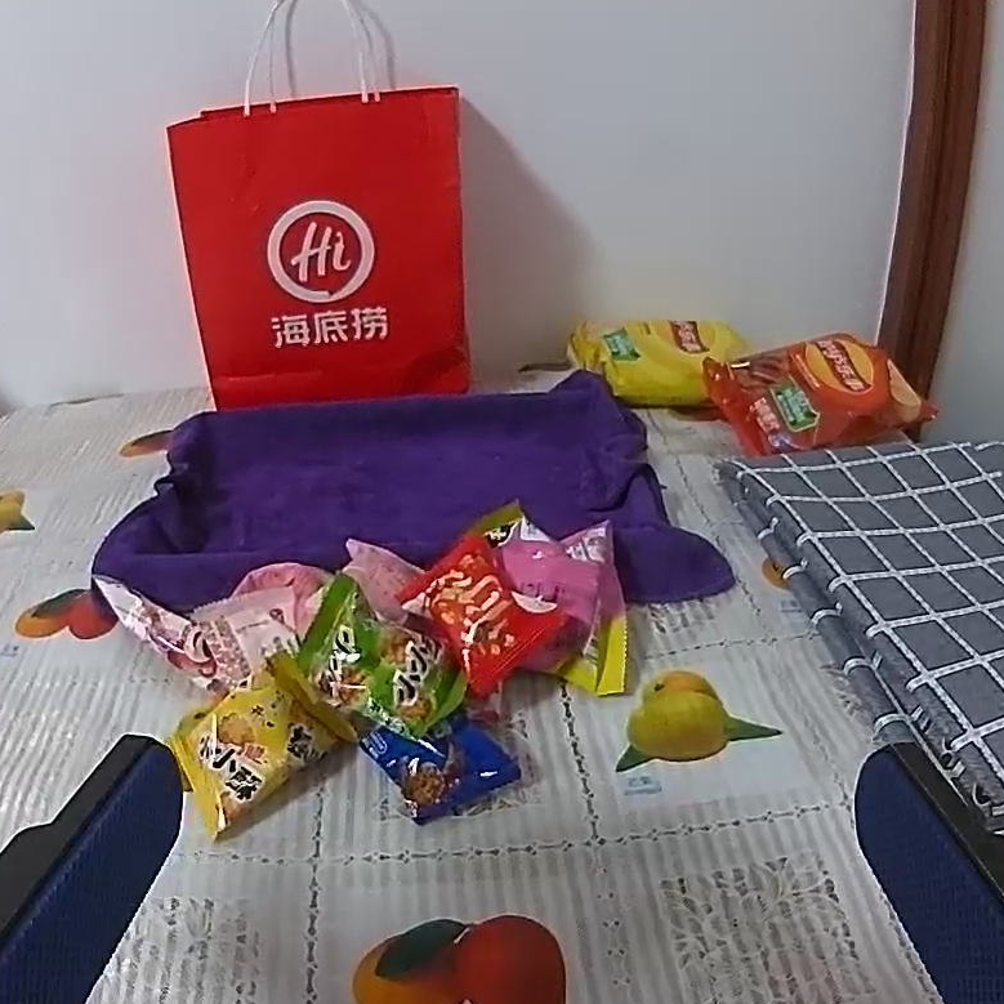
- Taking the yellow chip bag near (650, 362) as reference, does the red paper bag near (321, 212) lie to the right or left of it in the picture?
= left
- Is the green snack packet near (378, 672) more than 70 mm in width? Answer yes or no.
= no
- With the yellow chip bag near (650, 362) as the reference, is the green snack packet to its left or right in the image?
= left
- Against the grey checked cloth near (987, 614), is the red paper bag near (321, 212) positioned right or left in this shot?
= left
